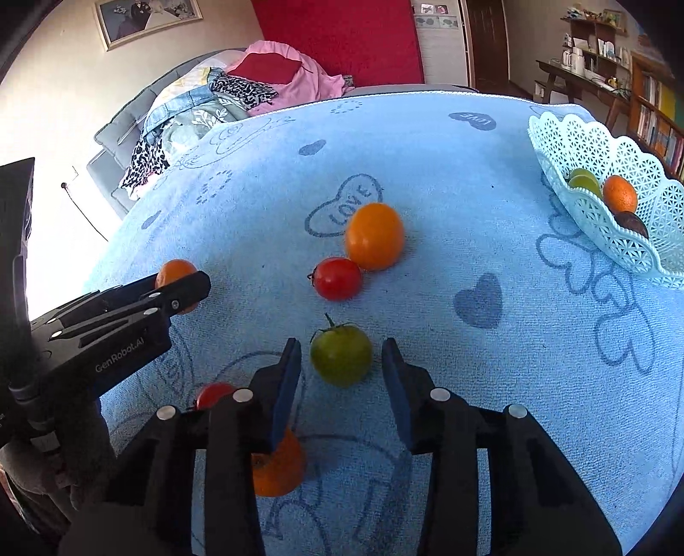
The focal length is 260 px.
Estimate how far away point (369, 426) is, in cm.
11.4
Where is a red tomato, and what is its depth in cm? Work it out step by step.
Position in the image: (336, 279)
Opposite edges: (317, 291), (357, 266)
Span in pixels = sqrt((357 - 317)^2 + (291 - 266)^2) = 47 px
Physical span: about 2.7 cm
Distance = focal length * physical span / span in pixels = 260 * 2.7 / 47 = 14.9 cm
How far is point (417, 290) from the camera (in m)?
0.151
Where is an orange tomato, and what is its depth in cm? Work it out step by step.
Position in the image: (374, 236)
Opposite edges: (374, 202), (374, 270)
Span in pixels = 270 - 202 = 68 px
Physical span: about 4.2 cm
Distance = focal length * physical span / span in pixels = 260 * 4.2 / 68 = 16.1 cm
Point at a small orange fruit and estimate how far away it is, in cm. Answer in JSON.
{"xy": [278, 474], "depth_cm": 8.5}
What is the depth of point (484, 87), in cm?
266.0
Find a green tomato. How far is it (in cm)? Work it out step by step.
Position in the image: (340, 352)
Opposite edges: (313, 340), (370, 368)
Span in pixels = sqrt((370 - 313)^2 + (368 - 340)^2) = 64 px
Physical span: about 3.0 cm
Distance = focal length * physical span / span in pixels = 260 * 3.0 / 64 = 12.2 cm
